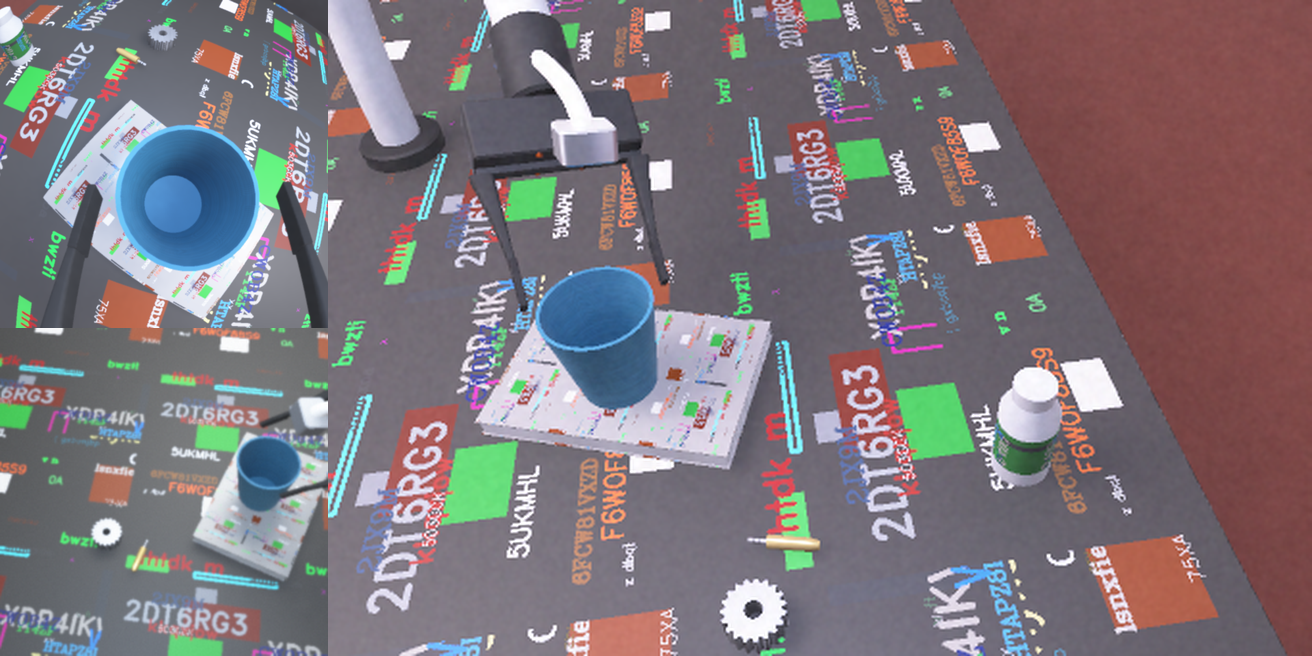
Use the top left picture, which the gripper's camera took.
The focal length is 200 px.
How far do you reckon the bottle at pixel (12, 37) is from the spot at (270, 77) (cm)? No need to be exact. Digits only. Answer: 40
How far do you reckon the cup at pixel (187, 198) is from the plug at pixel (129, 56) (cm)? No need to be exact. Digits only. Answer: 20
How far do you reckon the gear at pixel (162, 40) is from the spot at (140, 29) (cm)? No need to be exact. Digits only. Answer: 6
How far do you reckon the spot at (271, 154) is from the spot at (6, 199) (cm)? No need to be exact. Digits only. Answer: 34
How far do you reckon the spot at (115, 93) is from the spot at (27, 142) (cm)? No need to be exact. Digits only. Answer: 13
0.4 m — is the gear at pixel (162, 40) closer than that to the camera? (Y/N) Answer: Y
